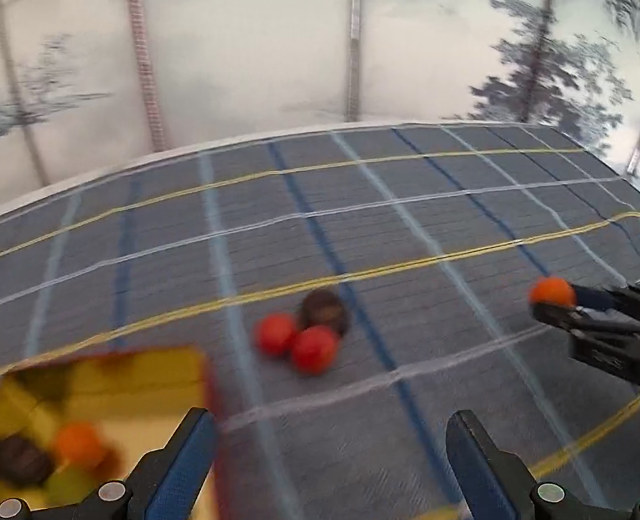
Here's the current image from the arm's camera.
Prompt: Which is nearer in depth, the dark brown fruit near (324, 309) or the blue-grey checked cloth near (390, 214)?
Response: The dark brown fruit sits closer.

Prompt: Tell me the distance between the camera and the painted screen wall near (353, 14). Measure in cm.
Response: About 78.3 centimeters from the camera.

Prompt: Judging by depth only, is the spot at pixel (168, 309) nearer to the viewer than the spot at pixel (467, 106)?
Response: yes

Prompt: Determine whether the spot at pixel (102, 364) is positioned farther from the camera than the spot at pixel (117, 41).
Response: no

